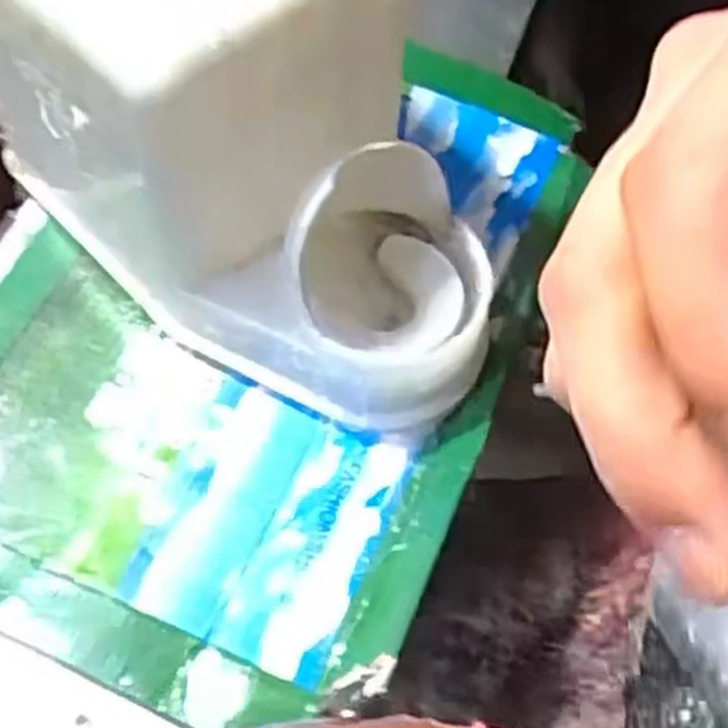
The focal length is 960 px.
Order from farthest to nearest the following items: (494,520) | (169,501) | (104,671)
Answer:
1. (494,520)
2. (169,501)
3. (104,671)

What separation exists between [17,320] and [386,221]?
180 millimetres

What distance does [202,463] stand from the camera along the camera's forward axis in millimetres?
419

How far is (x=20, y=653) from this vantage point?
377 mm

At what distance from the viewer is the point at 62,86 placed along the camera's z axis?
36.2 cm

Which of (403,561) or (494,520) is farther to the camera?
(494,520)

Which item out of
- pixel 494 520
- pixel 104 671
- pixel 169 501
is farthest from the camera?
pixel 494 520

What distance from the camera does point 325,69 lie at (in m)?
0.34

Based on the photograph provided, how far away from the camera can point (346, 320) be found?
0.41m

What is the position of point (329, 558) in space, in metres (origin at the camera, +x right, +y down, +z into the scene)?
(-0.015, 0.081, 0.400)

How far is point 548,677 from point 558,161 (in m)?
0.27

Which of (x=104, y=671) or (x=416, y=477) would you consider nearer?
(x=104, y=671)

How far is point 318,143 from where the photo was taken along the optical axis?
1.218 feet

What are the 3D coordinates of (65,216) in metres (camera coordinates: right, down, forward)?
(-0.148, -0.073, 0.470)

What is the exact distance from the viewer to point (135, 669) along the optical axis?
0.37 meters

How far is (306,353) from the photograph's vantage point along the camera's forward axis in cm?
39.4

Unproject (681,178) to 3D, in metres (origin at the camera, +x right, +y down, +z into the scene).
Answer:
(0.046, -0.027, 0.142)

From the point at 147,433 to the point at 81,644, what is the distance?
0.10m

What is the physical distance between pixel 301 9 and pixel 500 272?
0.20 m

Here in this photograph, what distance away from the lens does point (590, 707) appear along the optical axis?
475 millimetres

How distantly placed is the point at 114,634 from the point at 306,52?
23.2 cm

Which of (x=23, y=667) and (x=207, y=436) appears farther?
(x=207, y=436)

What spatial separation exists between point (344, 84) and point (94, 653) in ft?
0.78
